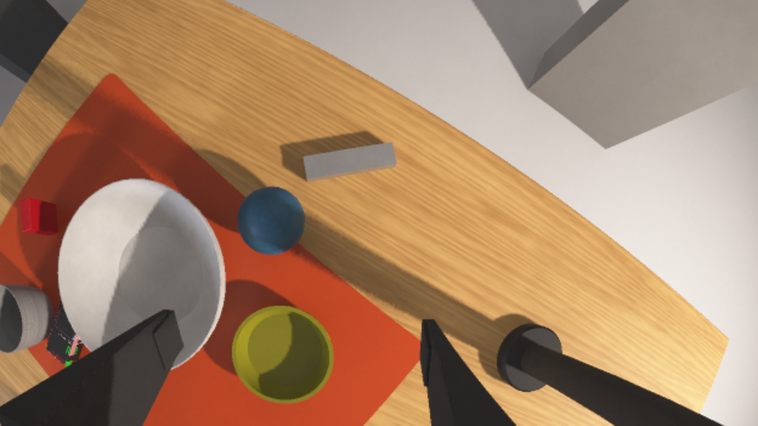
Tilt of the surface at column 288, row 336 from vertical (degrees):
90°
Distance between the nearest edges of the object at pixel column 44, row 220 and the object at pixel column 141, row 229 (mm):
73 millimeters
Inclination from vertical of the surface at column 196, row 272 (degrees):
88°
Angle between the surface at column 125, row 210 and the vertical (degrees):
40°
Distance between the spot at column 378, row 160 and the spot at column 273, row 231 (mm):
152 millimeters
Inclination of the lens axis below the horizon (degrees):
80°
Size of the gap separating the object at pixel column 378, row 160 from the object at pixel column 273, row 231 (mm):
29 millimeters
